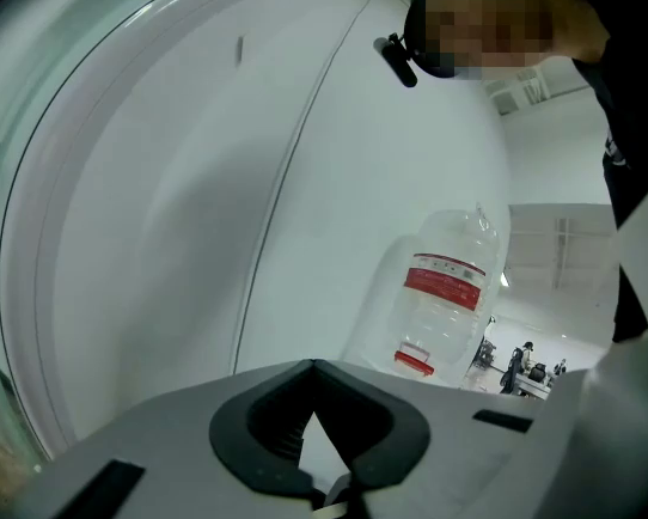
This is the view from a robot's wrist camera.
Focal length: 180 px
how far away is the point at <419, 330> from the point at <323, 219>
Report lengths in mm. 411
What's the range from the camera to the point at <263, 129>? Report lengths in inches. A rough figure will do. 14
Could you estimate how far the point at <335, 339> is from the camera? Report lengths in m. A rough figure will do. 0.49
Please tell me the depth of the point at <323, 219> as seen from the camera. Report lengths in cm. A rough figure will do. 45
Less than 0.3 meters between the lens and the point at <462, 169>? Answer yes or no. no
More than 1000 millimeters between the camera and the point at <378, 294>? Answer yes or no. no
